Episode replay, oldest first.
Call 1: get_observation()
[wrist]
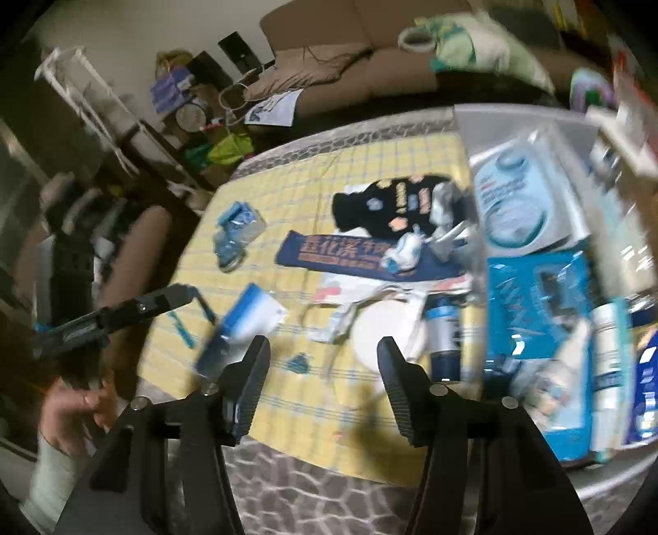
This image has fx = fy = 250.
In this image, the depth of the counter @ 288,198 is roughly 0.468 m.
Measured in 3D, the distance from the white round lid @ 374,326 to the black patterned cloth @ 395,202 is 0.176 m.
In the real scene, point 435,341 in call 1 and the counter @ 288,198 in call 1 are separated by 0.369 m, point to point.
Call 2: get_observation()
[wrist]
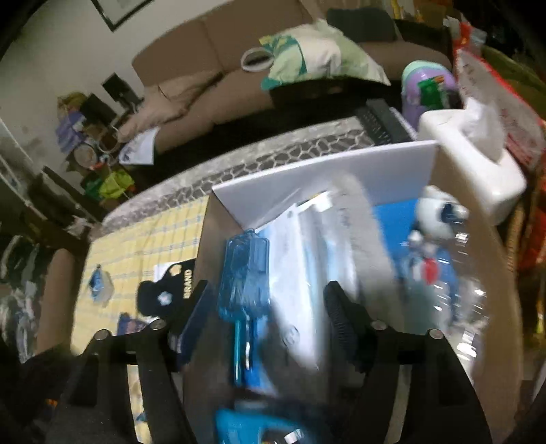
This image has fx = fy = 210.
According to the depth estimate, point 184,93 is 0.820 m from the camera.
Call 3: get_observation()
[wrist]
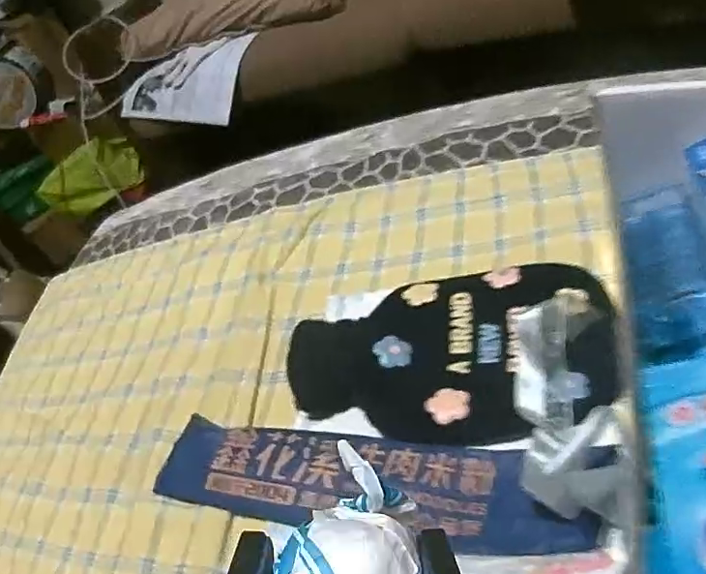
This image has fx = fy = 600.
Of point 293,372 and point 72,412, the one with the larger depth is point 72,412.
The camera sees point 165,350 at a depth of 0.455 m.
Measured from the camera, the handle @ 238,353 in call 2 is 0.175 m away.
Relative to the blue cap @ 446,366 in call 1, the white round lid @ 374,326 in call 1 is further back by 0.055 m.
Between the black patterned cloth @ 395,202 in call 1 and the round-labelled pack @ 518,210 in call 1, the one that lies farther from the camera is the black patterned cloth.
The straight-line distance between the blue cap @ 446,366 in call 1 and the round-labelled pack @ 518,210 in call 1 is 0.175 m.
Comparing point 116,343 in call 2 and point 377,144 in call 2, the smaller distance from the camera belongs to point 116,343 in call 2.
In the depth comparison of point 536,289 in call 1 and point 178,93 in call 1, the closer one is point 536,289 in call 1.
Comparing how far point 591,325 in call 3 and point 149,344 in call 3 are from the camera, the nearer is point 591,325 in call 3.
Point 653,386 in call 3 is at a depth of 0.200 m.
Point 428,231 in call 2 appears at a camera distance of 0.143 m.
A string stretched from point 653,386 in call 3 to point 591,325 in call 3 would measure 0.088 m.
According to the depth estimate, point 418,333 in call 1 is 0.226 m from the camera.
